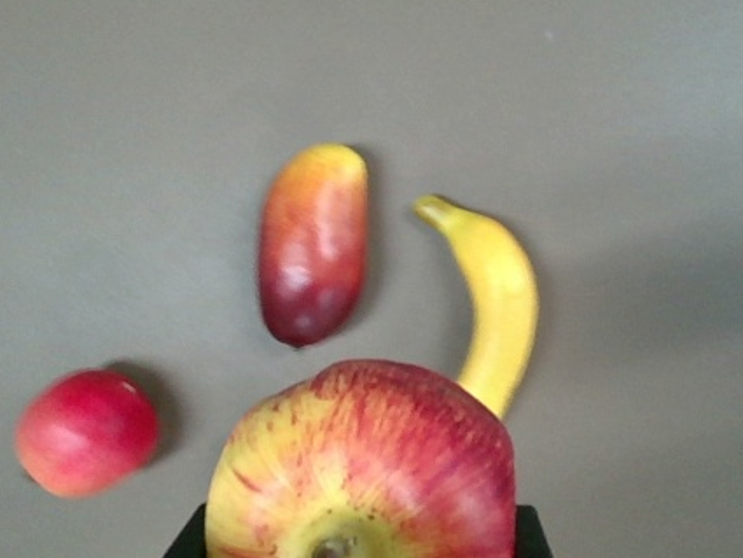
(1) If this photo were rotated 90 degrees clockwise, would the yellow banana be below or above the apple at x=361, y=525?
Solution: below
(2) If the photo were rotated 90 degrees clockwise, would the red-and-yellow mango-like fruit at x=315, y=210 appear below or above the yellow banana?
Solution: above
(3) Making a collage where they overlap and the real depth order is kept, which of the apple or the yellow banana goes behind?
Solution: the yellow banana
(4) Pulled directly away from the camera, would the yellow banana lead the way ahead of the apple?
Solution: yes
